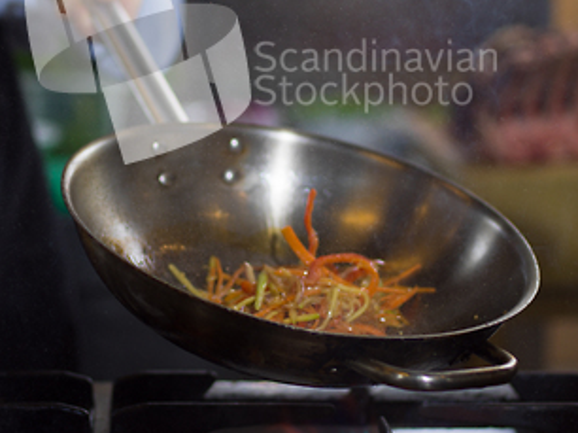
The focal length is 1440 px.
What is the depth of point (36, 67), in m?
1.075
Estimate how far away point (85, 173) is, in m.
0.987
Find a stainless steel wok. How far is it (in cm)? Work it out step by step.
Location: (346, 216)
Opposite edges: (67, 197), (527, 303)
Span in the image = √((527 − 67)² + (303 − 197)²) = 472 px
Actual span ≈ 33.4 cm
Depth = focal length × actual span ÷ span in the image = 1440 × 33.4 ÷ 472 = 101.9 cm
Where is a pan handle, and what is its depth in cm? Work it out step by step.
Location: (444, 379)
Opposite edges: (348, 365), (514, 369)
Span in the image = √((514 − 348)² + (369 − 365)²) = 166 px
Actual span ≈ 9.8 cm
Depth = focal length × actual span ÷ span in the image = 1440 × 9.8 ÷ 166 = 85.0 cm
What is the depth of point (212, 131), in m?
1.046
